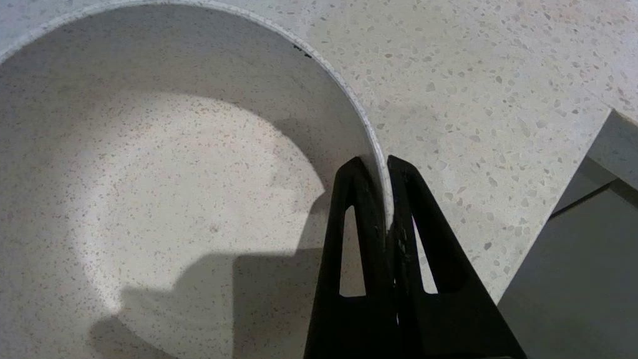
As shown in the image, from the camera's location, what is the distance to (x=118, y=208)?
6.73 inches

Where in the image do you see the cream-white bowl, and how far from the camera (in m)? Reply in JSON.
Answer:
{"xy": [138, 218], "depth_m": 0.170}

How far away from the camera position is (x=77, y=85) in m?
0.149

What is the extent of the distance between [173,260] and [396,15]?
159 mm

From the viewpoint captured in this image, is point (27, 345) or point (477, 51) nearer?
point (27, 345)

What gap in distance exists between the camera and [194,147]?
177 mm

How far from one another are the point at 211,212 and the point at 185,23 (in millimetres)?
72

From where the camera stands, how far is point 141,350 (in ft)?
0.489

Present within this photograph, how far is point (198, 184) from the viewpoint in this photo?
174 mm

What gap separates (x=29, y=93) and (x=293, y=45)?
0.088 meters

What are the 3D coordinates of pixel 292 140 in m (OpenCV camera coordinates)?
(-0.011, -0.016, 0.176)

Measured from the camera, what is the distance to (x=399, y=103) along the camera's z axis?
0.634 ft

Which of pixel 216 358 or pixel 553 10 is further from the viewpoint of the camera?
pixel 553 10

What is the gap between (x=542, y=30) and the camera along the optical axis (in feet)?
0.691

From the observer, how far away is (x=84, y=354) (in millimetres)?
138

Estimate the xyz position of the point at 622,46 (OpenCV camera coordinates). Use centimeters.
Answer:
(16.2, -7.2, 20.7)

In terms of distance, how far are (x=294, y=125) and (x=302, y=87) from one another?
24 mm
